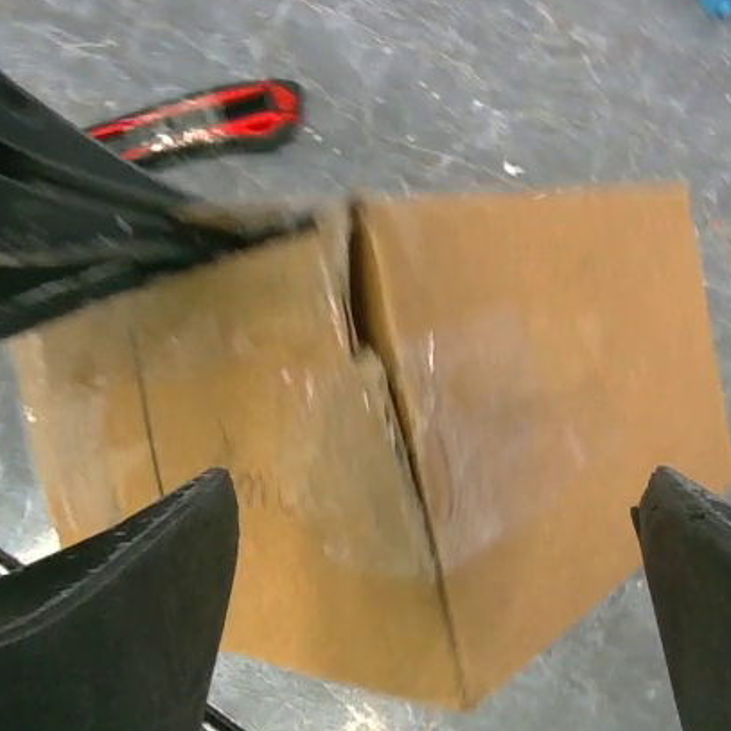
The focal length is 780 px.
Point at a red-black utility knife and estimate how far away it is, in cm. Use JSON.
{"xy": [230, 119], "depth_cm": 44.2}
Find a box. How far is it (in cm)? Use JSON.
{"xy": [437, 370], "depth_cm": 16.7}
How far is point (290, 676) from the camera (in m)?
0.423
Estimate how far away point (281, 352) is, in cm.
18.3
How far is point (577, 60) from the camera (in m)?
0.492
